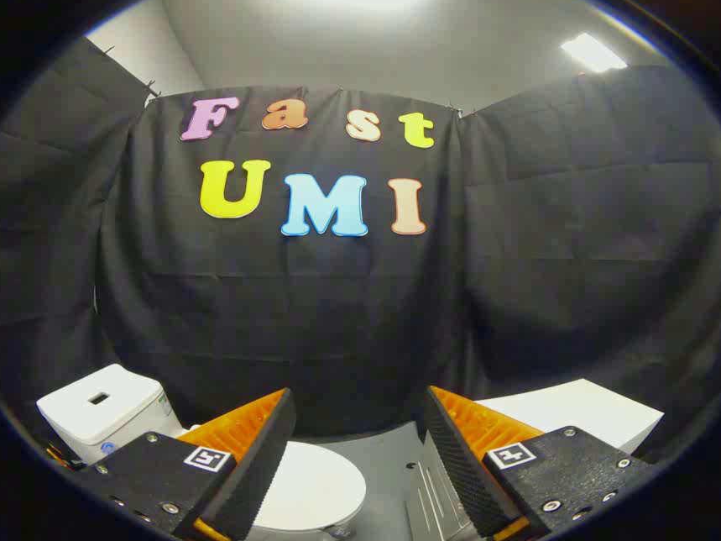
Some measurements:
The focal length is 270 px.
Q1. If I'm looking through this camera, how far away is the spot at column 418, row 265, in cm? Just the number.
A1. 128.5

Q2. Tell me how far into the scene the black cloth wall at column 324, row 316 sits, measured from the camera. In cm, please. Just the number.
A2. 114.7

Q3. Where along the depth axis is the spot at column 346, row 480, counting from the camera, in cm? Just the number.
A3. 40.9

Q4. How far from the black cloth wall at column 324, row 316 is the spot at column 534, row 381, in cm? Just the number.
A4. 92.5

